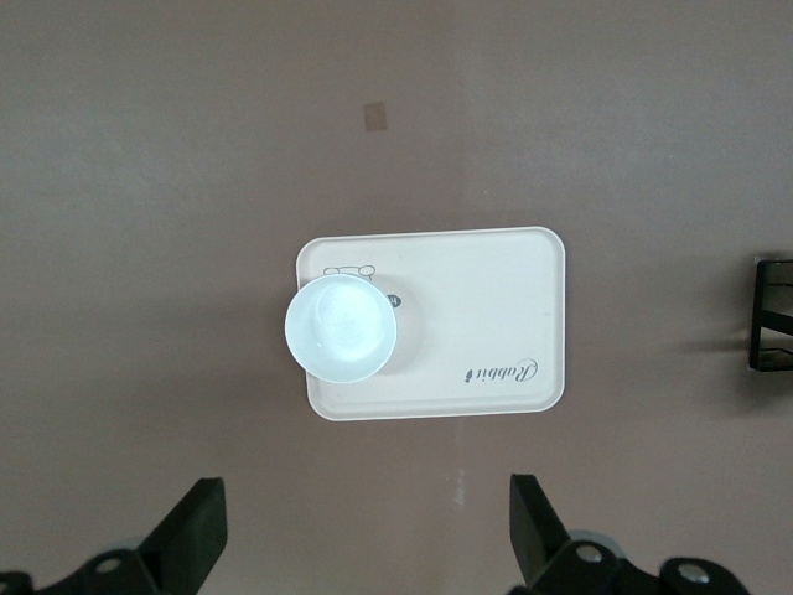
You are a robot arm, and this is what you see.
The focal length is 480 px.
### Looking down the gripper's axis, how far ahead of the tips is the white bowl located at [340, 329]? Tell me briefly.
About 0.391 meters, forward only.

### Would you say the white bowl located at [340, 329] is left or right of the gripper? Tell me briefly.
Left!

